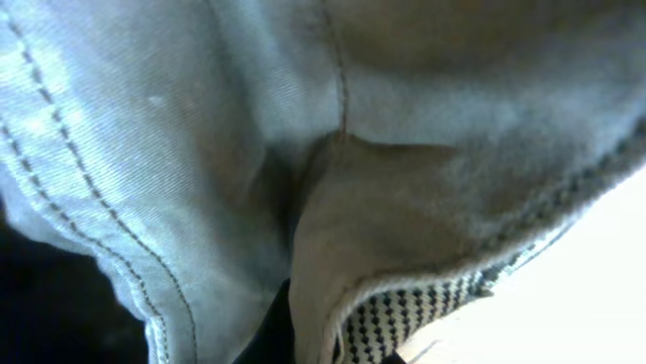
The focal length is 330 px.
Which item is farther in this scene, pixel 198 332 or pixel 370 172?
pixel 198 332

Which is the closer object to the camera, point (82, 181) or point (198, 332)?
point (82, 181)

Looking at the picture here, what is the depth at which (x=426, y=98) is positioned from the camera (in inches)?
4.09

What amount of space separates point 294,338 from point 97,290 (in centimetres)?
11.1

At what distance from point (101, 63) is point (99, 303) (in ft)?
0.327

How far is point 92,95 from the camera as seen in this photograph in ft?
0.305

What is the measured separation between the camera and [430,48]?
101 millimetres

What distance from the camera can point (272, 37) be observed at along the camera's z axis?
10.4 cm

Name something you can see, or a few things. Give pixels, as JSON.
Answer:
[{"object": "woven band", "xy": [423, 307]}]

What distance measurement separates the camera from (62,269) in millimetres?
130

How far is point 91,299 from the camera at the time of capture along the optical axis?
0.442ft

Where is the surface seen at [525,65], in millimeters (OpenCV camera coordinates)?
(59, -34, 95)

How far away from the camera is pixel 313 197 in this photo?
0.368ft

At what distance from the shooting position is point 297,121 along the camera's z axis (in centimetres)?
11.3

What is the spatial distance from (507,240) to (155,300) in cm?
12.5

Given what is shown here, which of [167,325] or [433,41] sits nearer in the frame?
[433,41]

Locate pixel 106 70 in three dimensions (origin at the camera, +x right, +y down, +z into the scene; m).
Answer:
(-0.062, -0.032, 0.093)

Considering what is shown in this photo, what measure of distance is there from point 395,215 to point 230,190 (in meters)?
0.058
